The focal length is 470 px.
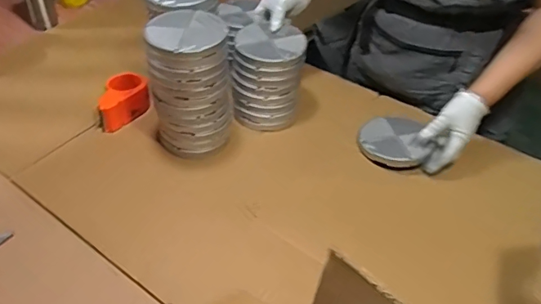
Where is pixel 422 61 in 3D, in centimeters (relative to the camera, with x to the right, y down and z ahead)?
(29.5, -17.8, 97.2)

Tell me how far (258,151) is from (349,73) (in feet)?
1.244

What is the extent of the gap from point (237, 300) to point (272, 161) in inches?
15.52

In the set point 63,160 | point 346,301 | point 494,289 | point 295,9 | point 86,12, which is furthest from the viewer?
point 86,12

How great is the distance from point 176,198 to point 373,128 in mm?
407

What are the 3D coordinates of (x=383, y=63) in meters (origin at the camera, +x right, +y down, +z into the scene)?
(0.230, -0.183, 1.008)

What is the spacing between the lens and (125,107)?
0.904 metres

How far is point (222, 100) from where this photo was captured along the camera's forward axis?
2.713ft

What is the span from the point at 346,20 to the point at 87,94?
0.728 meters

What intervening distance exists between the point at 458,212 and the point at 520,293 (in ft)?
0.481

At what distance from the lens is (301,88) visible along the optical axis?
1.049 metres

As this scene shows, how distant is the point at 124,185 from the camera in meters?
0.767

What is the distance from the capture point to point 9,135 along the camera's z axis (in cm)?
96.1

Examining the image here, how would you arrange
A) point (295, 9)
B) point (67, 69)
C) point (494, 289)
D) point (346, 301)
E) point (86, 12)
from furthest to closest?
point (86, 12) → point (67, 69) → point (295, 9) → point (494, 289) → point (346, 301)

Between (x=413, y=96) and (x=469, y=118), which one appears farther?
(x=413, y=96)

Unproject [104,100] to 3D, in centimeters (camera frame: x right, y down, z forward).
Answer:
(-32.1, -9.9, 88.1)

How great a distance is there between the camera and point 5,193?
73.7cm

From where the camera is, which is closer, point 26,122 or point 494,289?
point 494,289

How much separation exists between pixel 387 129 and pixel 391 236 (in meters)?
0.242

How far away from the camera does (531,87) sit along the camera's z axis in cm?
197.2

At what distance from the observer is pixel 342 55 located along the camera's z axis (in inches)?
45.29

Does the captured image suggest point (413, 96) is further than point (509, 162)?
Yes

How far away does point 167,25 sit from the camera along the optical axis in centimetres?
76.0
